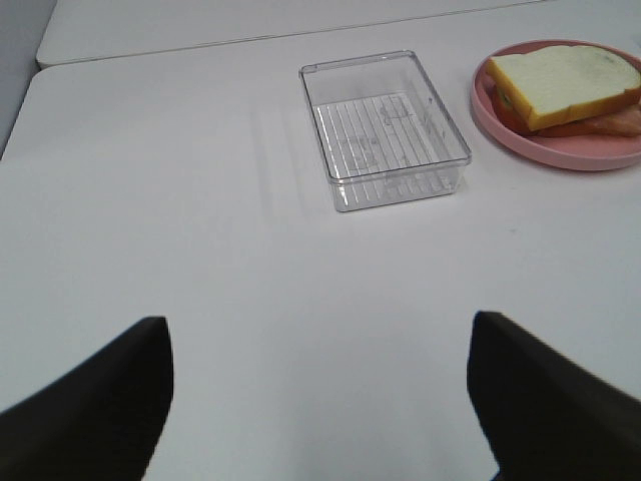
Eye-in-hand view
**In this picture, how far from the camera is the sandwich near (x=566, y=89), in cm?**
50.6cm

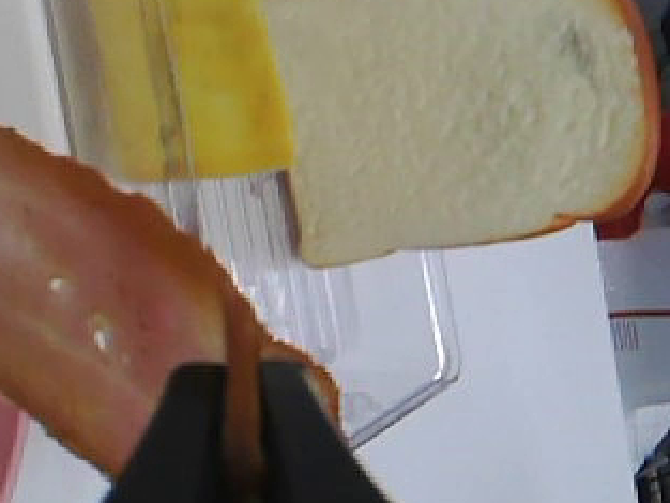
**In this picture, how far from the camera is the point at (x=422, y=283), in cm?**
40.9cm

